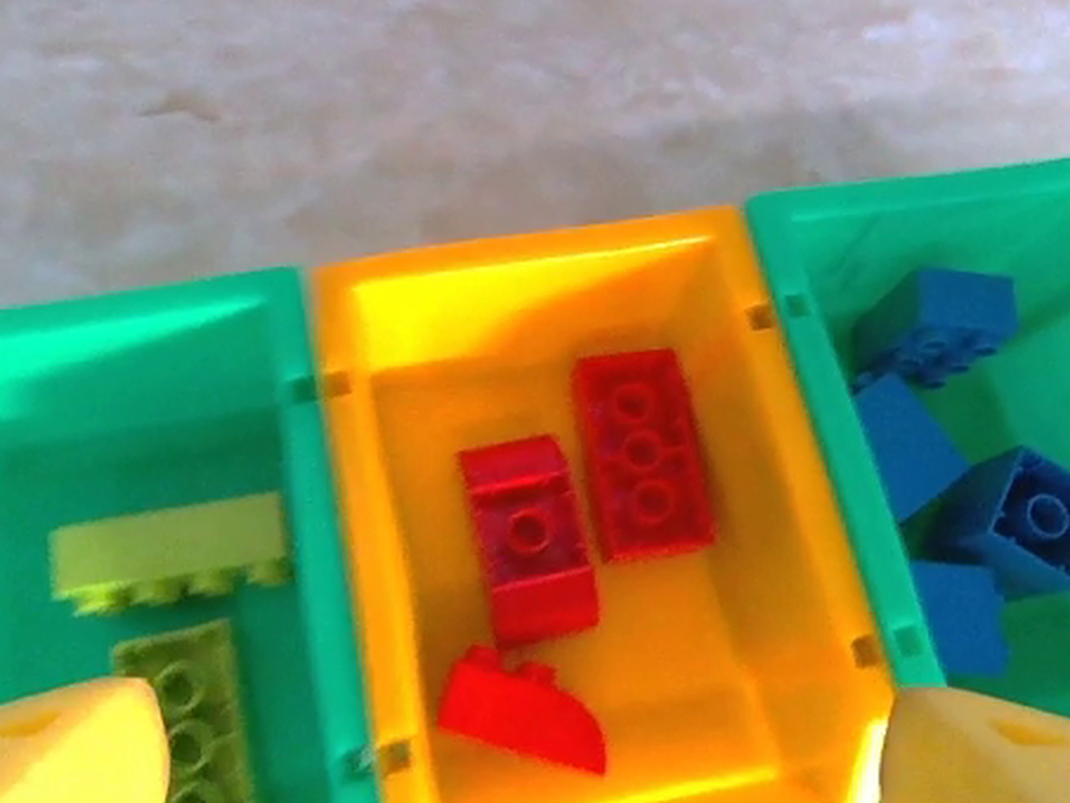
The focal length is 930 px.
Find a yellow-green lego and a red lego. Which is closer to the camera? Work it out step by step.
Yellow-green lego: at (157, 556), depth ~ 25.8 cm
Red lego: at (650, 492), depth ~ 28.8 cm
Depths: 25.8 < 28.8
Answer: yellow-green lego
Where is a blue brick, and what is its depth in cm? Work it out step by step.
Location: (917, 457)
Endpoints: (863, 388), (935, 496)
Apparent size = sqrt((935 - 863)**2 + (496 - 388)**2) = 130 px
Actual size ~ 3.9 cm
Distance = focal length * actual size / apparent size = 930 * 3.9 / 130 = 27.9 cm
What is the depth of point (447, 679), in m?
0.28
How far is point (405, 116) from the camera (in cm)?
35.0
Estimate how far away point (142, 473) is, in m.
0.30
